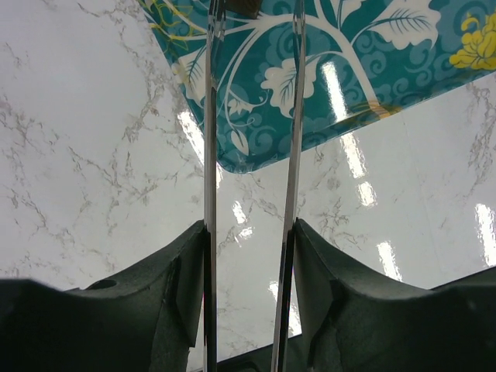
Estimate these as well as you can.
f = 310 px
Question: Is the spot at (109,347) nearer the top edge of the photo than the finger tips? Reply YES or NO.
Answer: NO

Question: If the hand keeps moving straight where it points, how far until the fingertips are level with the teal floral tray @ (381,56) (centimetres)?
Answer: 16.3 centimetres

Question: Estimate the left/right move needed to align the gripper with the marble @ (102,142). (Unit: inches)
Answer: Left by 5.3 inches

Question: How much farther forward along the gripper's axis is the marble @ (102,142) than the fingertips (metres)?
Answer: 0.125 metres

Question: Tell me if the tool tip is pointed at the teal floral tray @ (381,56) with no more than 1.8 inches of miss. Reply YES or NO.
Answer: NO

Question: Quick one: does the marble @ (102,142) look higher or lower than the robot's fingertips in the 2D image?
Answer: Higher

